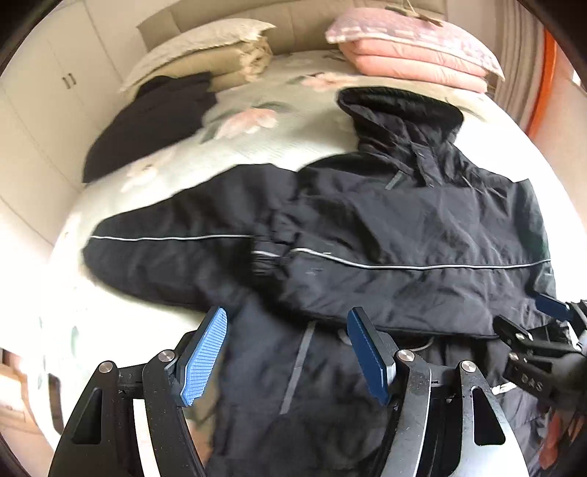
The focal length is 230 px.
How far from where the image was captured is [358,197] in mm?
257

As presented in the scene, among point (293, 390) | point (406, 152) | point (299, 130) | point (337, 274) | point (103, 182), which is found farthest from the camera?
point (103, 182)

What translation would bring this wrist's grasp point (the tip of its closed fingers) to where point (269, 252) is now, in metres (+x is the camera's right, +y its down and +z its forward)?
(-0.020, -0.031, 0.105)

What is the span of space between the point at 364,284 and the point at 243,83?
89.7 centimetres

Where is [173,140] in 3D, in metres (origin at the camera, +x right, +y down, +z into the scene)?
(-0.343, -0.323, 0.548)

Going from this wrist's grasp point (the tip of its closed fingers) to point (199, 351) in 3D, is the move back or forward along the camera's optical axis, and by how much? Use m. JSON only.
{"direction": "back", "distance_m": 0.052}

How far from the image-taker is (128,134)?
539 millimetres

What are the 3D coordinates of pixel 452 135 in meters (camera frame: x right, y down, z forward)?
(0.328, -0.229, 0.321)

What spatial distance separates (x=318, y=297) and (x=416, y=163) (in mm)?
266

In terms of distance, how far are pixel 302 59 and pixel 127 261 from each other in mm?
1120

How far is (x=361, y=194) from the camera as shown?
0.261 m

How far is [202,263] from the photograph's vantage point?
0.279 meters

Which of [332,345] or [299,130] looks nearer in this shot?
[332,345]

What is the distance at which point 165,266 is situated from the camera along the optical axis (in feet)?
0.948

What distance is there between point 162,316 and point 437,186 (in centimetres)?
45.3

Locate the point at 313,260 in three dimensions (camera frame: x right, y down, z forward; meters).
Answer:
(0.025, 0.012, 0.229)

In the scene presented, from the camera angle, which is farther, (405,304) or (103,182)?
(103,182)

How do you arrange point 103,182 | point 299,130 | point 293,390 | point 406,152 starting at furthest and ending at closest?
point 103,182 > point 299,130 > point 406,152 > point 293,390

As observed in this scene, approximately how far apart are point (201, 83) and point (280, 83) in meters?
0.285

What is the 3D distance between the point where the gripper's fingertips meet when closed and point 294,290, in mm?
83

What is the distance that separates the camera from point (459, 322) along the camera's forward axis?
0.620 ft

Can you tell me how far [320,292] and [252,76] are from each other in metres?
0.921

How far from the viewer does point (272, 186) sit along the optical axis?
305mm

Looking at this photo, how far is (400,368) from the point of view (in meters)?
0.068

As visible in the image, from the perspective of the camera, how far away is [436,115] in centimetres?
33.3

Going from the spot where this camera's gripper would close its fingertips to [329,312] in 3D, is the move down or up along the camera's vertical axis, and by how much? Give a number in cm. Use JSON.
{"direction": "down", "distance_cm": 2.7}
